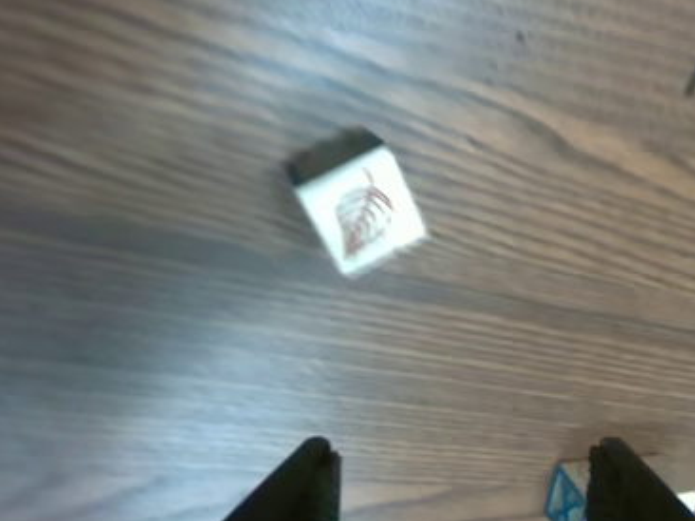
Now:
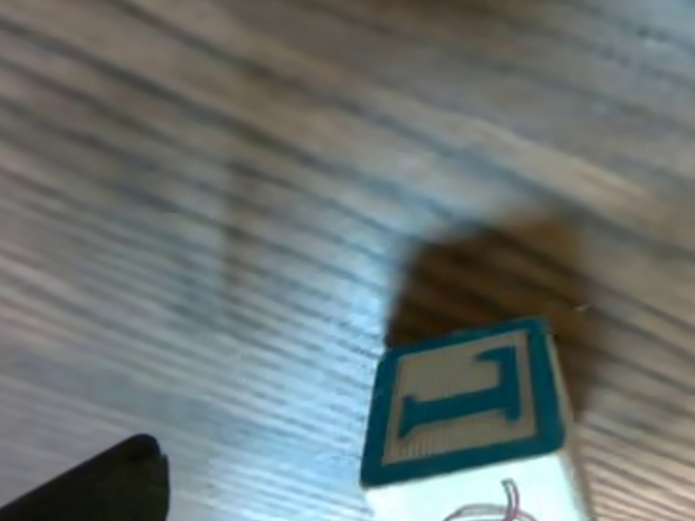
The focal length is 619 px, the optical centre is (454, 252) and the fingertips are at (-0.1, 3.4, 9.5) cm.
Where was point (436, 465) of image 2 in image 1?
[326, 163]
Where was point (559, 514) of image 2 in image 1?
[395, 187]
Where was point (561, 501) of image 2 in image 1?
[394, 178]
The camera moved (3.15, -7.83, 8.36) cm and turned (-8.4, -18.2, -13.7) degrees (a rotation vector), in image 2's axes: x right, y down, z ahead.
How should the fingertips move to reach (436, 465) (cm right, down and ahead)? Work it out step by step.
In image 1: (326, 163)
Lens distortion: small
Corrected for the turn = (326, 163) rotated by (8.4, 18.2, 13.7) degrees = (559, 64)
Shift in y = 64 - 465 = -401 px
Pixels from centre = 64 - 252 = -188 px
Depth = (focal length * move down - pixels from centre * move ahead) / shift = (619 * (-7.83) - (-188) * 8.36) / (-401) = (-4846.77 - (-1571.68)) / (-401) = -3275.09 / (-401) = 8.2 cm
Right of the camera = (x - centre x) * depth / focal length = (436 - 454) * 8.2 / 619 = -0.2 cm
Down from the camera = (y - centre y) * depth / focal length = (465 - 252) * 8.2 / 619 = 2.8 cm
Offset = (right, down, depth) - fingertips = (-0.2, 2.8, 8.2) - (-0.1, 3.4, 9.5) = (-0.1, -0.6, -1.3) cm
If I closed now, would that point be between the fingertips? maybe
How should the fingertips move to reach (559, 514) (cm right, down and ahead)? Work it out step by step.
In image 1: (395, 187)
Lens distortion: small
Corrected for the turn = (395, 187) rotated by (8.4, 18.2, 13.7) degrees = (623, 102)
Shift in y = 102 - 514 = -412 px
Pixels from centre = 102 - 252 = -150 px
Depth = (focal length * move down - pixels from centre * move ahead) / shift = (619 * (-7.83) - (-150) * 8.36) / (-412) = (-4846.77 - (-1254)) / (-412) = -3592.77 / (-412) = 8.7 cm
Right of the camera = (x - centre x) * depth / focal length = (559 - 454) * 8.7 / 619 = 1.5 cm
Down from the camera = (y - centre y) * depth / focal length = (514 - 252) * 8.7 / 619 = 3.7 cm
Offset = (right, down, depth) - fingertips = (1.5, 3.7, 8.7) - (-0.1, 3.4, 9.5) = (1.6, 0.3, -0.8) cm
If I closed now, would that point be between the fingertips? yes
